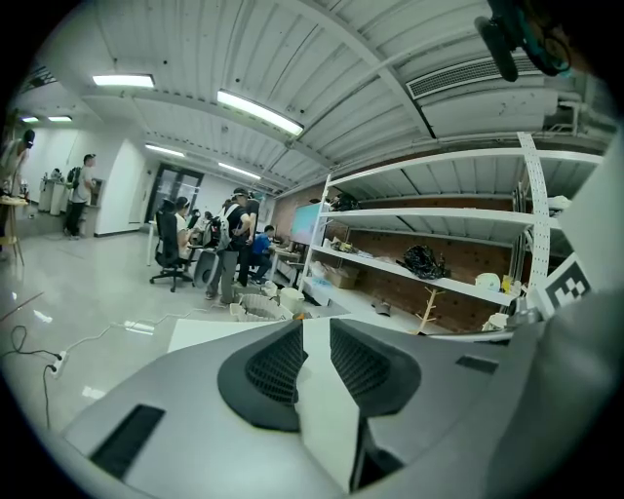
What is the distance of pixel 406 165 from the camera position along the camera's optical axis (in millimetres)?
976

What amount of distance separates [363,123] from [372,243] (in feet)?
5.684

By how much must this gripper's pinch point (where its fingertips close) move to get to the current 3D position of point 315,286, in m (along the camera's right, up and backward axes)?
(0.012, -0.356, -1.446)

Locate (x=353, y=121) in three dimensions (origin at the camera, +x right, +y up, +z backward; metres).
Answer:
(0.571, 1.821, -1.688)

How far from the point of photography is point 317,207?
232.9cm

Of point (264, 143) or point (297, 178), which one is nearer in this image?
point (264, 143)

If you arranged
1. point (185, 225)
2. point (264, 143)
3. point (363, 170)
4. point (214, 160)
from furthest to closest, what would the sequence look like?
point (214, 160)
point (264, 143)
point (363, 170)
point (185, 225)

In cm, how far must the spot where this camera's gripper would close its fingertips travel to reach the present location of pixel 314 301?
251.4

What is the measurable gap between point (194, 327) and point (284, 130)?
296.9 cm

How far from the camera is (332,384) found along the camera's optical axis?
9.84 inches

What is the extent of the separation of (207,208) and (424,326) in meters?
6.032

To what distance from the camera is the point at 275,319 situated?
125.9 cm

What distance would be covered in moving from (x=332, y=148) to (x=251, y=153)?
6.945 feet

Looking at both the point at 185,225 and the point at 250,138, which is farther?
the point at 250,138

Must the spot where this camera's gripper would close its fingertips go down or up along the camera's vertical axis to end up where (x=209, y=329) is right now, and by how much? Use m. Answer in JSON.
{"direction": "down", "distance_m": 0.154}

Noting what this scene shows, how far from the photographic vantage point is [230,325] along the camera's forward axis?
0.353 m

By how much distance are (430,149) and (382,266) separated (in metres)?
1.652

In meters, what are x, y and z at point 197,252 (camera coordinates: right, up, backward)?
(-1.612, -0.067, -1.740)

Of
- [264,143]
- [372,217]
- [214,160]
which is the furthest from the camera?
[214,160]

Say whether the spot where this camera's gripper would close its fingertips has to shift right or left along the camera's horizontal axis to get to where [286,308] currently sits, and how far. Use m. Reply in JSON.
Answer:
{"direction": "left", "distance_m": 0.325}

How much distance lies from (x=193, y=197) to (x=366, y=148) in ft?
18.138

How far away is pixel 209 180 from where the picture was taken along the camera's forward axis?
13.807ft

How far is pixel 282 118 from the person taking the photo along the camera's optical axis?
1.484 metres

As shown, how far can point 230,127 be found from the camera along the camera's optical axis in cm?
218.2

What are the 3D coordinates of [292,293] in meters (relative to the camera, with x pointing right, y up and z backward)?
(-0.260, -0.553, -1.722)

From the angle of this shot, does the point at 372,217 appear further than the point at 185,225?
No

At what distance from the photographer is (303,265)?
243.6cm
